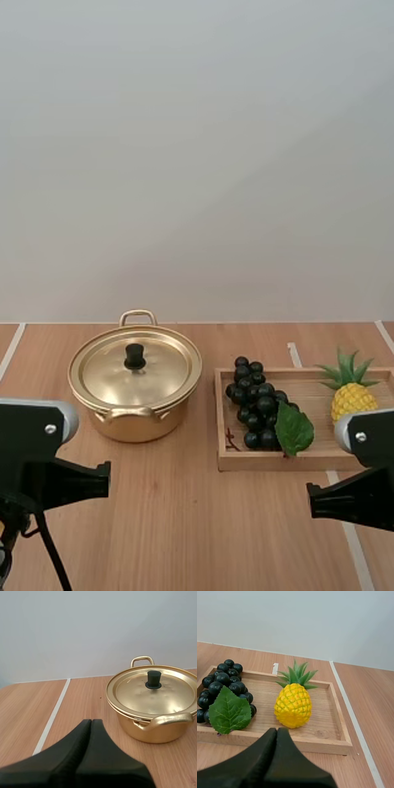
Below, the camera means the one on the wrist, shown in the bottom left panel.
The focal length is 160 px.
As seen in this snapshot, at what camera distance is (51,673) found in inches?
20.18

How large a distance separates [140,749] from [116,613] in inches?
12.83

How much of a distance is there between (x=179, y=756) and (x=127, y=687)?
0.141 m

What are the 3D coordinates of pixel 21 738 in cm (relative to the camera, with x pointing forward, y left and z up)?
(32.1, 15.0, -9.6)

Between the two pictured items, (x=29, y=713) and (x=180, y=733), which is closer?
(x=180, y=733)

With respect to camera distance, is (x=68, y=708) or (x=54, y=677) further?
(x=54, y=677)

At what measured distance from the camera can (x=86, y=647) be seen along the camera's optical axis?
0.457m

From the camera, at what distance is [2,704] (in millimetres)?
441

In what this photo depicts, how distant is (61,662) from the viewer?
1.609ft

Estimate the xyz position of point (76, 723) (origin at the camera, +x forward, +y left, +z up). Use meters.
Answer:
(0.337, 0.045, -0.070)

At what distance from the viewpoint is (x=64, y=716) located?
362mm

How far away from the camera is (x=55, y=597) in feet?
1.287

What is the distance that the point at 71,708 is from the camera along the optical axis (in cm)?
38.4

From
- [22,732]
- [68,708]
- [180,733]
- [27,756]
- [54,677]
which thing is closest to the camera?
[180,733]

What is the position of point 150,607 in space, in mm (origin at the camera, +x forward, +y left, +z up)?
(387, -130, 205)

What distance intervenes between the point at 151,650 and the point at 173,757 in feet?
0.997

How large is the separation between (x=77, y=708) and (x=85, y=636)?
0.663 feet

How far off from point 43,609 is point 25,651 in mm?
135

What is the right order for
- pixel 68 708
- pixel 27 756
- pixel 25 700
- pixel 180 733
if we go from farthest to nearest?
pixel 25 700, pixel 68 708, pixel 27 756, pixel 180 733

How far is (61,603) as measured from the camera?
1.305 ft

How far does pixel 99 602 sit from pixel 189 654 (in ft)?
0.952

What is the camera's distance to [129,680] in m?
0.316
